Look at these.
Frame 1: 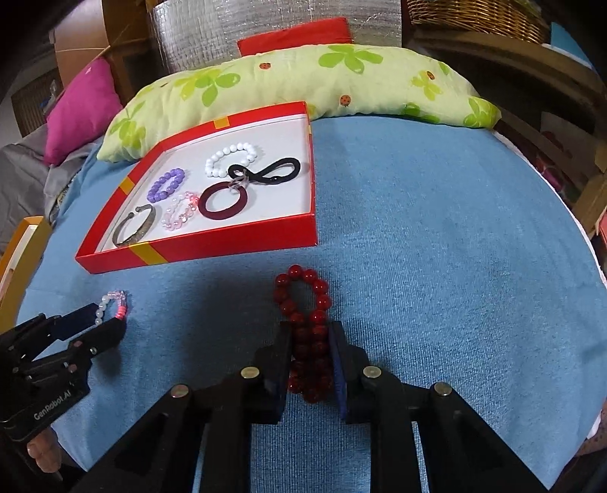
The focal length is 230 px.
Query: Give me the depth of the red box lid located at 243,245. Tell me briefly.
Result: Estimated at 156 millimetres.
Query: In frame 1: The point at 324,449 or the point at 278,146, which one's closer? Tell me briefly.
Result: I'd say the point at 324,449.
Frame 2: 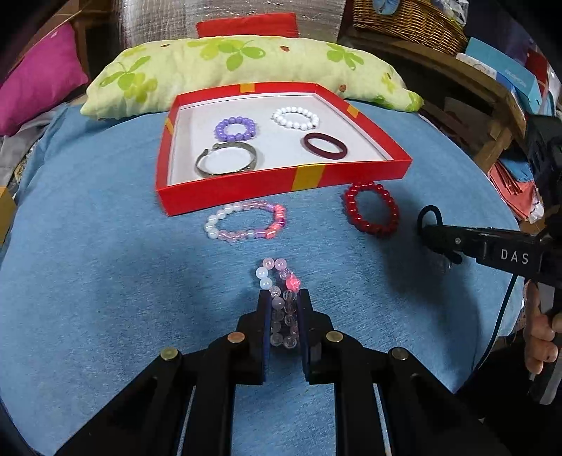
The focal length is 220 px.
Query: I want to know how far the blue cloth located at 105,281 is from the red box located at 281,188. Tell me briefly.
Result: That's roughly 167 millimetres.
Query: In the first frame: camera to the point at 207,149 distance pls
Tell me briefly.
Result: It's about 284 millimetres away.
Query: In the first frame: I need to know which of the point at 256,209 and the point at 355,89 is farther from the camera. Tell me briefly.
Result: The point at 355,89 is the more distant one.
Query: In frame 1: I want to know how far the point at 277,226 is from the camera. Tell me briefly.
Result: It's roughly 145 millimetres from the lens.
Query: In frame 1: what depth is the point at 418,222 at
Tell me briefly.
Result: The point at 418,222 sits about 169 millimetres away.
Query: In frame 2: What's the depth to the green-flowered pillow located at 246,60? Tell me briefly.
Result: It's 283 millimetres away.
